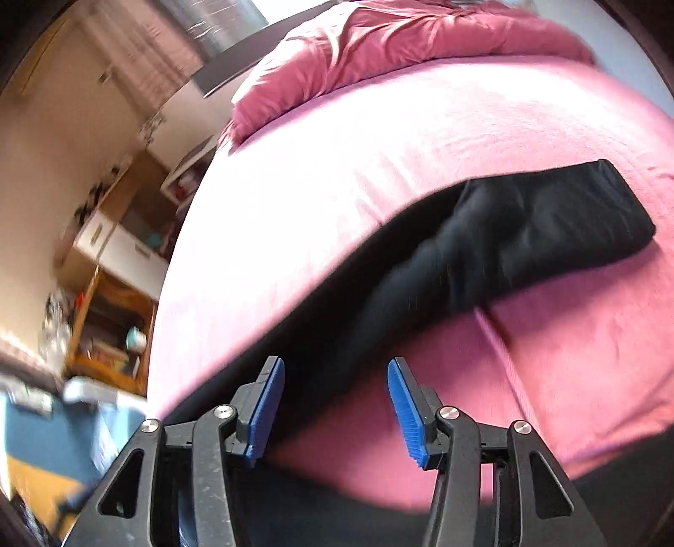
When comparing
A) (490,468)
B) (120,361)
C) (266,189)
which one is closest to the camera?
(490,468)

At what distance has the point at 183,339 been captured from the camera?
37.4cm

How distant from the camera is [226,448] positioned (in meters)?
0.061

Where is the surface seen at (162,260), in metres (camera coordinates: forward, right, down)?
(1.414, -1.124, -0.215)

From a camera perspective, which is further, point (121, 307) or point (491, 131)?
point (121, 307)

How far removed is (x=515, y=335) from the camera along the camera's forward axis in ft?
0.575

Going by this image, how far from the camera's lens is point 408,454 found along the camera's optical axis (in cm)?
17.2

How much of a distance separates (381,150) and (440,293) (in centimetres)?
29.9

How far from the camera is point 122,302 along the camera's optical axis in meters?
1.043

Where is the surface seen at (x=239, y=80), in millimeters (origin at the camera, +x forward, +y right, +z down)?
(1059, -555, -1254)

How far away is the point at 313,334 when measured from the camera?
21.0cm

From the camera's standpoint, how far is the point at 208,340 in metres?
0.337

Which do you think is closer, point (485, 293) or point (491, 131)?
point (485, 293)

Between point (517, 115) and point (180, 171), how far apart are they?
1.694m

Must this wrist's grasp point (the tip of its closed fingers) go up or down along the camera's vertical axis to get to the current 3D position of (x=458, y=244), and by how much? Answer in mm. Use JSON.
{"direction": "up", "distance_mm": 75}

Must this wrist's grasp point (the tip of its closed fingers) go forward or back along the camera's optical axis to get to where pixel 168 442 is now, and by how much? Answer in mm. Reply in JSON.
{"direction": "back", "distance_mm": 69}

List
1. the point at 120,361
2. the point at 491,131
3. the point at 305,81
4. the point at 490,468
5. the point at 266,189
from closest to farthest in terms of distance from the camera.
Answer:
the point at 490,468
the point at 491,131
the point at 266,189
the point at 305,81
the point at 120,361

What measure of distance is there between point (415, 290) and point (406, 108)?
0.461 m

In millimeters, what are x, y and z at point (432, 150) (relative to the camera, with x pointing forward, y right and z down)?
(326, 149, -216)

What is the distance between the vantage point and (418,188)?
29.9 cm

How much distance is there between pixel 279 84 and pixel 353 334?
84.9 centimetres

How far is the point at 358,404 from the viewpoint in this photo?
0.691ft

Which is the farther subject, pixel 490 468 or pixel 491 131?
pixel 491 131

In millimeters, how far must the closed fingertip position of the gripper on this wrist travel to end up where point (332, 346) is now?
77

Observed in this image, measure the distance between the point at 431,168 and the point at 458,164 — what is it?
4.0cm

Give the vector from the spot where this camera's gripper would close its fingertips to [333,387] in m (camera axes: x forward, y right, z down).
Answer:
(0.082, -0.001, 0.044)

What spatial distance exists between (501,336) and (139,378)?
142.9 cm
